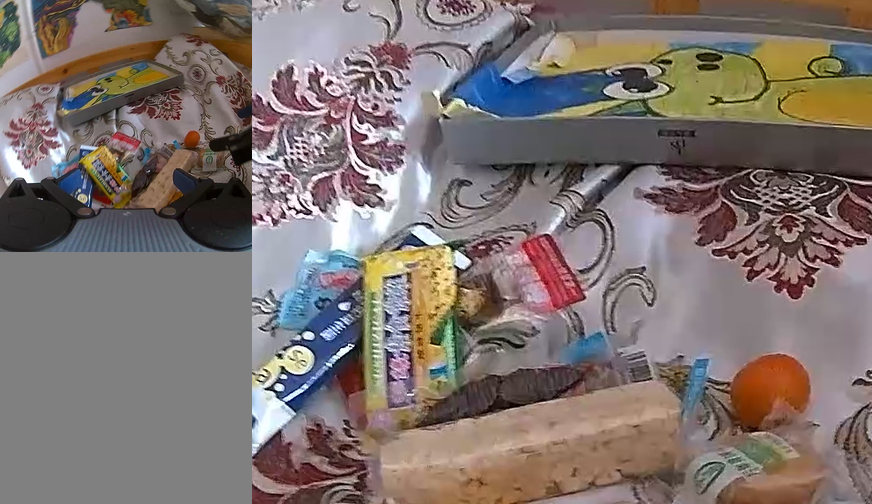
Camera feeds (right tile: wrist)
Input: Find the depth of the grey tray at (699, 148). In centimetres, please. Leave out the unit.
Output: 41.0
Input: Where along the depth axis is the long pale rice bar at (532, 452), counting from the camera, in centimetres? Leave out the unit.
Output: 25.0
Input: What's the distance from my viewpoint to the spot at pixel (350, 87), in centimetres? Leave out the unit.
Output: 50.9
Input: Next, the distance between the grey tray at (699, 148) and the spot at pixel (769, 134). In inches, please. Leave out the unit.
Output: 1.8
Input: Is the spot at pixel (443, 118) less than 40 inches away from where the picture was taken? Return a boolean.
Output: True
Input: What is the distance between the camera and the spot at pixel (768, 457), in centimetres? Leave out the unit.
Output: 22.5
